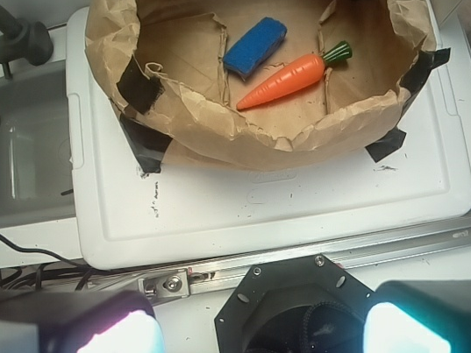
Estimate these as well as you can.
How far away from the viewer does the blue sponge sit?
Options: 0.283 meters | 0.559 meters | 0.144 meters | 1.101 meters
0.283 meters
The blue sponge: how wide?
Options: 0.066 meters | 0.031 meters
0.031 meters
